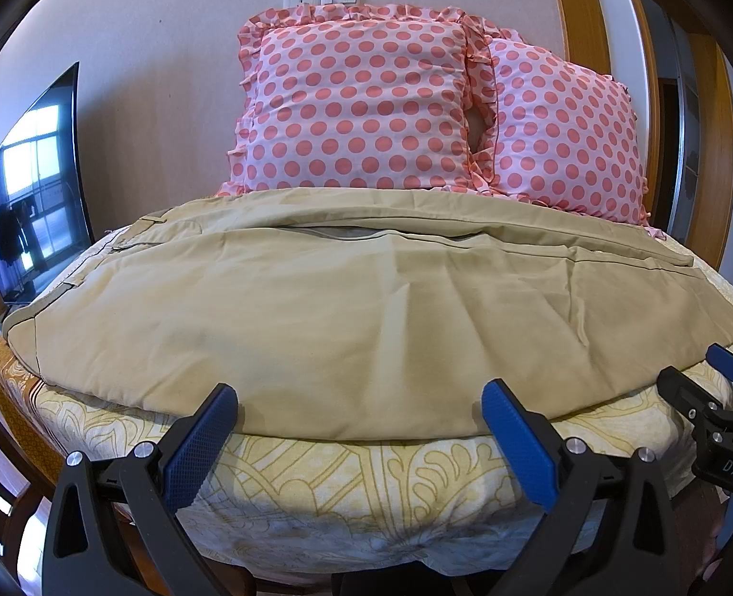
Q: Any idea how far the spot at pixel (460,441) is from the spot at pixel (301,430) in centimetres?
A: 6.0
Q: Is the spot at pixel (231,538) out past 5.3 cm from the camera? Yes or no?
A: yes
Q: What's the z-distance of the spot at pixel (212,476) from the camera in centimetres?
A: 8.2
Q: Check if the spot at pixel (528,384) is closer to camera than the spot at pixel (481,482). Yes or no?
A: no
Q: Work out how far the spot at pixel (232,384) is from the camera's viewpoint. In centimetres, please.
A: 11.5
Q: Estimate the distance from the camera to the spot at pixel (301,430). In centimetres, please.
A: 10.1
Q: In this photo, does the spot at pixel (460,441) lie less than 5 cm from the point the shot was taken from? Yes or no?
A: no
